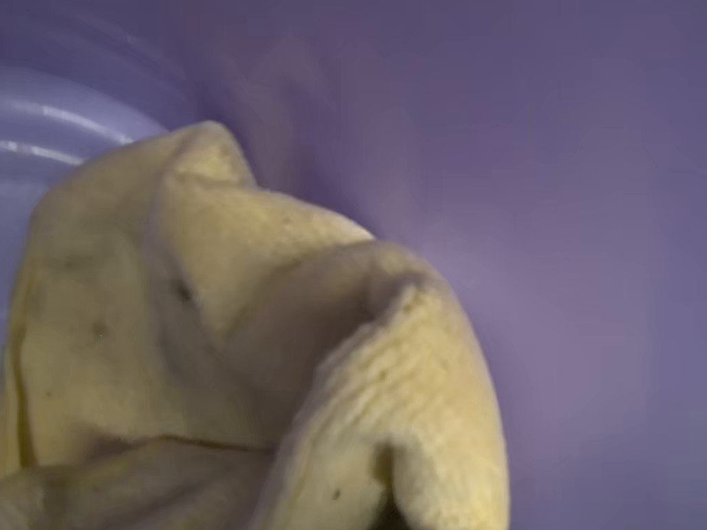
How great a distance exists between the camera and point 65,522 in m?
0.10

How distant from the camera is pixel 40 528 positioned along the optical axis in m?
0.11

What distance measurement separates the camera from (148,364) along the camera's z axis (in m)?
0.11

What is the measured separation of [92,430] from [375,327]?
0.250ft

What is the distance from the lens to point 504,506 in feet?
0.24

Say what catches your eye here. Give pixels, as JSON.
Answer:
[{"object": "bunched pale yellow cloth", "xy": [235, 361]}]

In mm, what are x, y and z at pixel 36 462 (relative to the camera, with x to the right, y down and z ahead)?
(-68, 41, 120)

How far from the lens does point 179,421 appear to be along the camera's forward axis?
11.1 centimetres

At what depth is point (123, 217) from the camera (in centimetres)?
11.7

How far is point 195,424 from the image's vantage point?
109 millimetres

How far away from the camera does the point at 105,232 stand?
119 millimetres

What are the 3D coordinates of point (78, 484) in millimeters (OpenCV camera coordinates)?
(-54, 42, 108)
